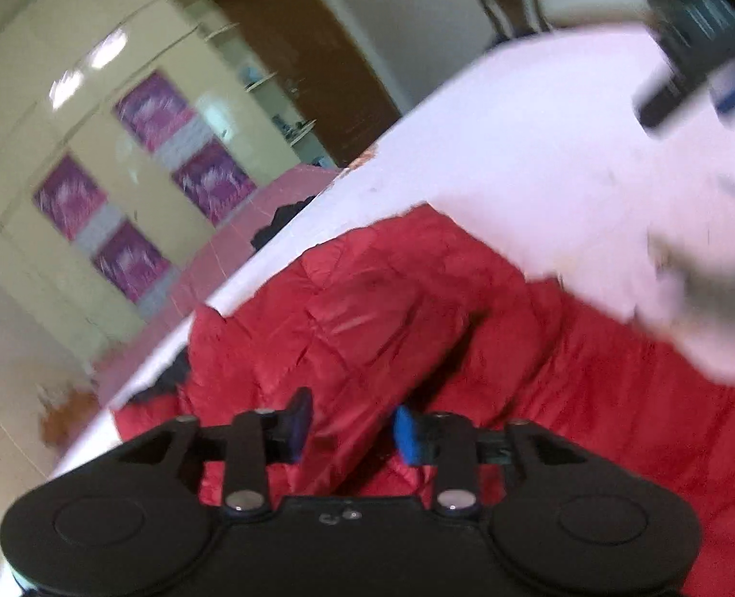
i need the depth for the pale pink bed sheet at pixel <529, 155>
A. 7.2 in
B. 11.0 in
B. 11.0 in
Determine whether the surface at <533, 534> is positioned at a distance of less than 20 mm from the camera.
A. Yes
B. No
B. No
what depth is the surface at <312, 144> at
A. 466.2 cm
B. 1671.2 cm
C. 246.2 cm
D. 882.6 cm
C. 246.2 cm
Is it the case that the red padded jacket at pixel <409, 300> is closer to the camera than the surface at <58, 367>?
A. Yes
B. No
A. Yes
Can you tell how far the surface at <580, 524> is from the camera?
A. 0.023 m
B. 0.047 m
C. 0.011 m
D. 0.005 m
B. 0.047 m
